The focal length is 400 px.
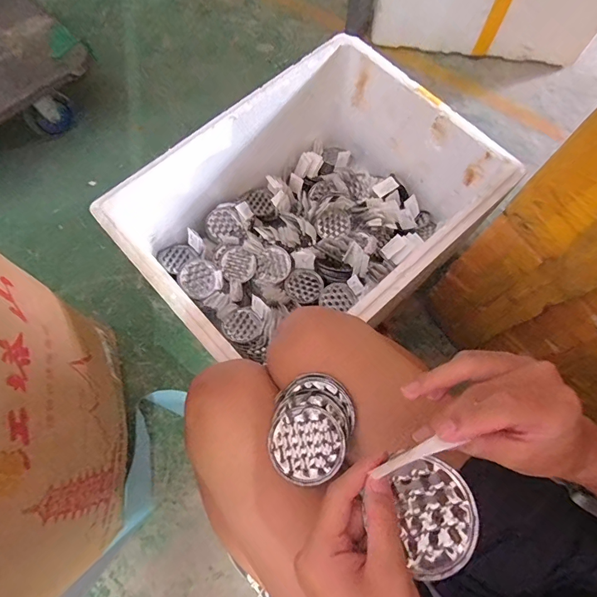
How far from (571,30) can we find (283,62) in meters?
0.755

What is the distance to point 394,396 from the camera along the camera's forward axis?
0.426 metres

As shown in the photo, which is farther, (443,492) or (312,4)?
(312,4)

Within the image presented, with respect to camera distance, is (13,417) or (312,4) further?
(312,4)

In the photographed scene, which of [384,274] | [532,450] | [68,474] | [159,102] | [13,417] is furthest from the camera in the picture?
[159,102]

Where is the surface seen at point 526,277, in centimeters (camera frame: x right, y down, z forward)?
(32.3, -3.0, 57.2)

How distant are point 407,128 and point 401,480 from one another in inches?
27.41

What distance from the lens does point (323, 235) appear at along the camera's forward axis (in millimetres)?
894

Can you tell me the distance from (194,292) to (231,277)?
85mm

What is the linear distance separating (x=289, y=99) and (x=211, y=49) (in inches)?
22.82

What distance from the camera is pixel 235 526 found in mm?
421

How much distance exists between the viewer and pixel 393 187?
2.879 ft

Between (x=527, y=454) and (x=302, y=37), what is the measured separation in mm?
1245

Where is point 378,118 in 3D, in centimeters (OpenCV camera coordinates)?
(16.7, -37.5, 84.3)

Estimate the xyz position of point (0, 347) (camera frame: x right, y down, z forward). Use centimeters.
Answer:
(-32.0, 5.2, 43.5)

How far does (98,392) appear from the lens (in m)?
0.640

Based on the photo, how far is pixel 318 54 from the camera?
75.0 centimetres

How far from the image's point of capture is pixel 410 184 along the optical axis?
0.896 m

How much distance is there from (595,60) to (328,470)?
4.337 feet

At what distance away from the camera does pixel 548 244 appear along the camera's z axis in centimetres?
51.2

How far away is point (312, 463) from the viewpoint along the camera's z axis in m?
0.412

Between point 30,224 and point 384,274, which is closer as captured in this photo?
point 384,274

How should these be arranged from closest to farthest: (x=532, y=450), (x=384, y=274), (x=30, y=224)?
(x=532, y=450) → (x=384, y=274) → (x=30, y=224)
